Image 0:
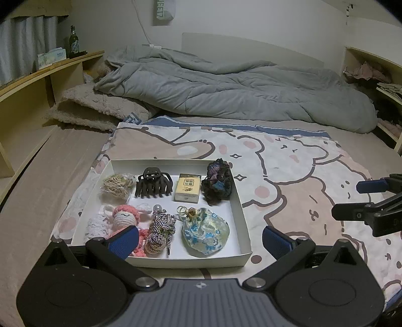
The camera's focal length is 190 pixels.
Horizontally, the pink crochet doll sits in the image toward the left.
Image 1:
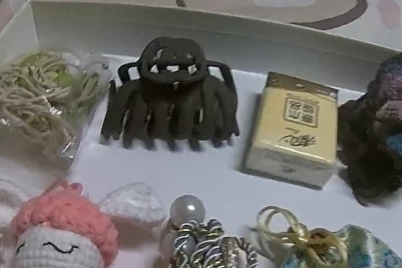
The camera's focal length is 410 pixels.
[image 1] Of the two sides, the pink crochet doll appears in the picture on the left.
